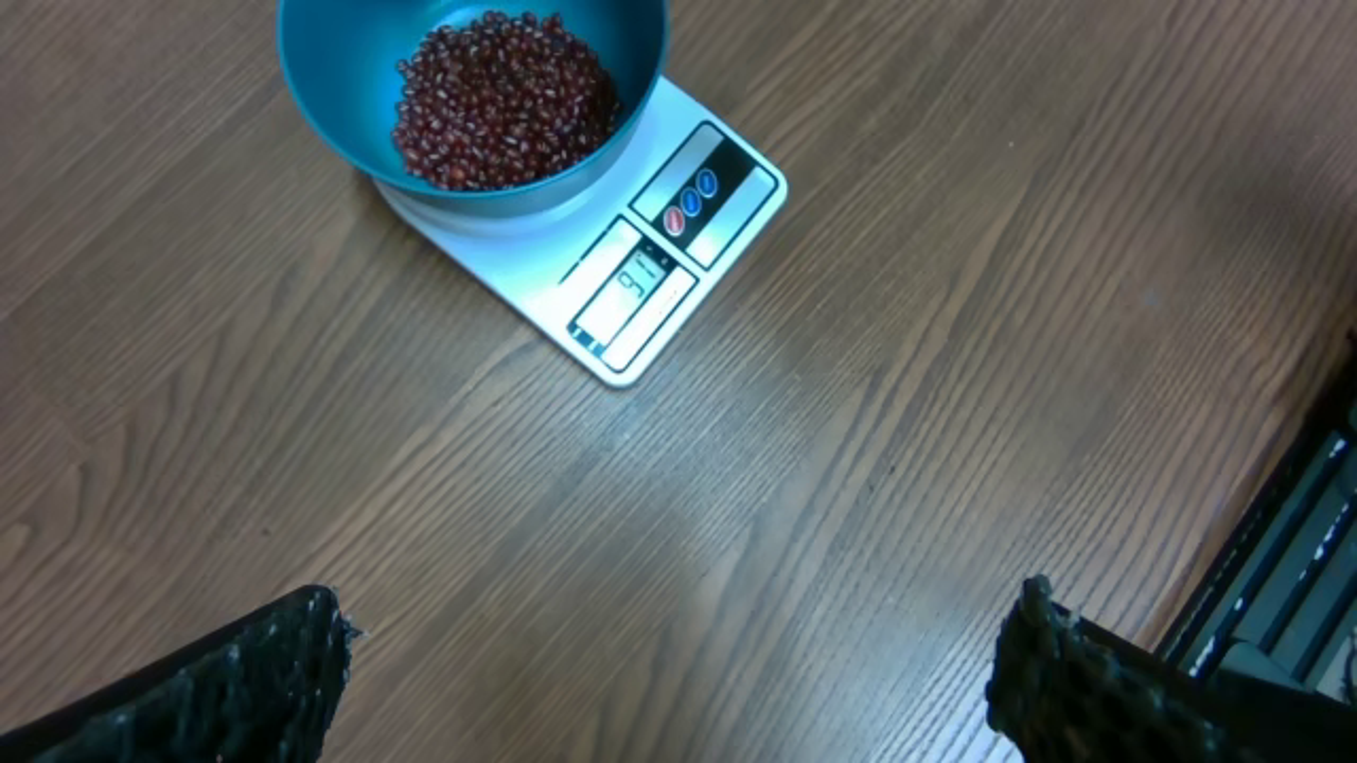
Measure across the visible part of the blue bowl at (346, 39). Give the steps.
Actual span ≈ 15.2 cm
Edges: (300, 108), (643, 108)
Span in the image = 643 - 300 = 343 px
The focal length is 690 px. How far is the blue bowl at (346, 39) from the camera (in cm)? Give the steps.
Depth = focal length * actual span / span in the image = 690 * 15.2 / 343 = 30.6 cm
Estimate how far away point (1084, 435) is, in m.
0.382
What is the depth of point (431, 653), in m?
0.343
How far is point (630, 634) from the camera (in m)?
0.350
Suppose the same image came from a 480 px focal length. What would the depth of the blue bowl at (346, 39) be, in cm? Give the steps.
Depth = focal length * actual span / span in the image = 480 * 15.2 / 343 = 21.3 cm
